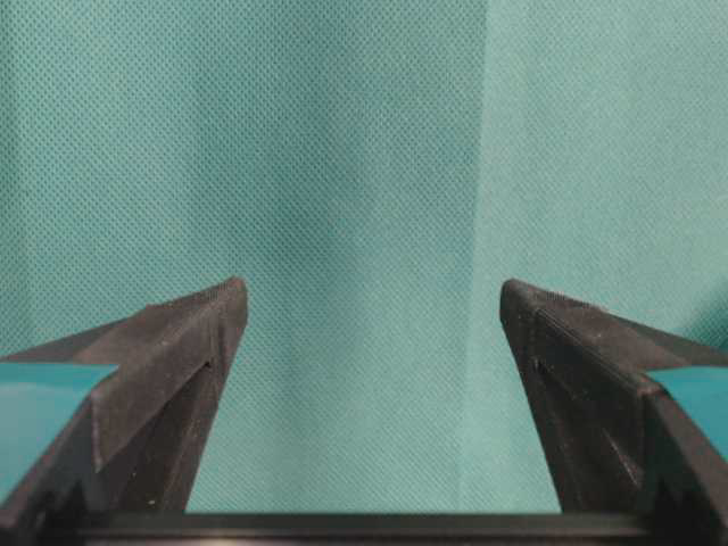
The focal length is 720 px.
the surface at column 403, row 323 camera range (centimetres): 21.0
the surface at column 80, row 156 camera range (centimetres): 19.3
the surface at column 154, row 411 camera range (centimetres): 11.5
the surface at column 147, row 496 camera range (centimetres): 12.4
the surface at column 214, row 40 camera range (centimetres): 19.1
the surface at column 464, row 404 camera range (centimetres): 21.6
